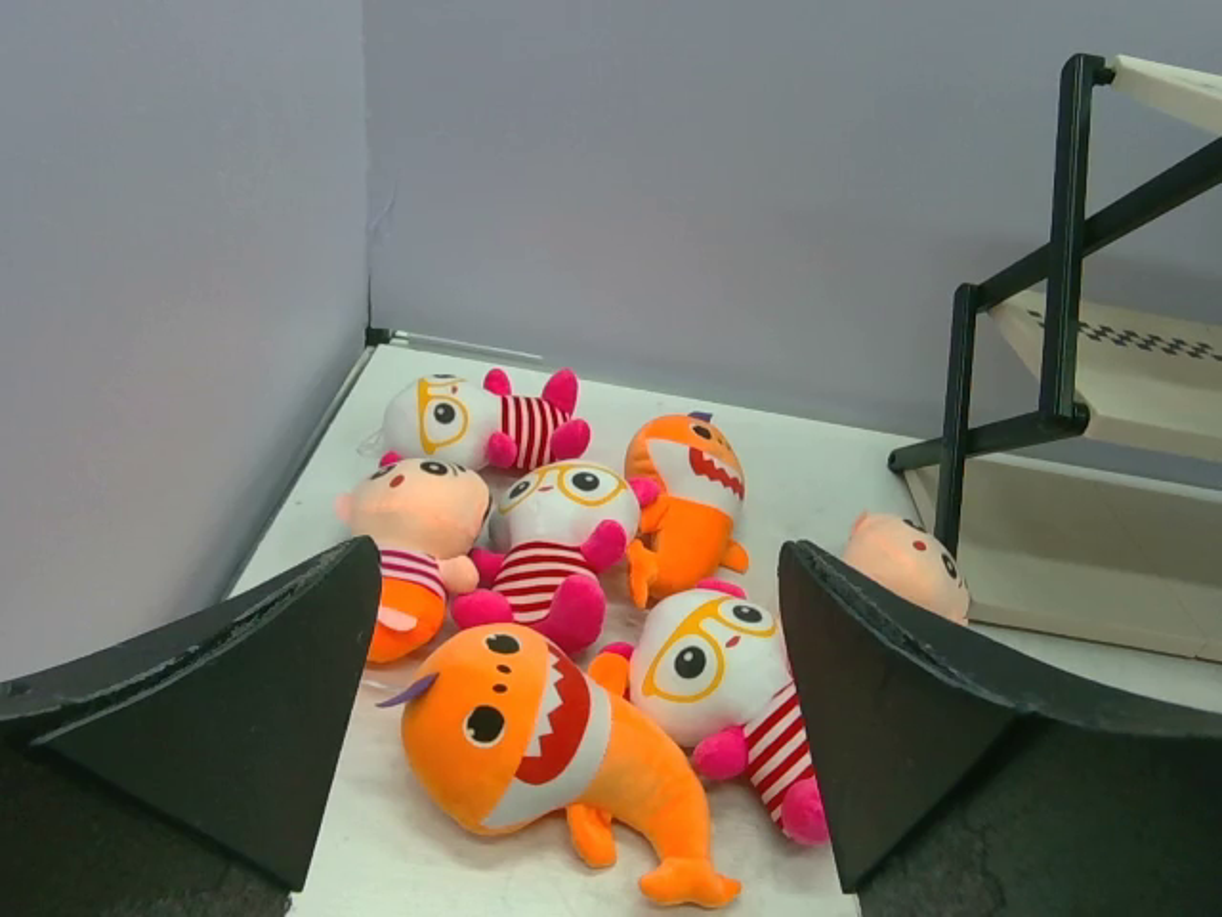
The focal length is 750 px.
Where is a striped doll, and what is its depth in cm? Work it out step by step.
Position in the image: (447, 419)
Edges: (384, 420), (583, 420)
Span in the image = 583 - 384 = 199 px
True span ≈ 18.1 cm
Depth = focal length × true span / span in the image = 750 × 18.1 / 199 = 68.2 cm
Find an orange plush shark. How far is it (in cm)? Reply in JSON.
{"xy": [680, 453], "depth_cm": 66.5}
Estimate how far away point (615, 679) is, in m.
0.517
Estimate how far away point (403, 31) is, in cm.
72.5
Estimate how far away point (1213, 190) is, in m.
0.769
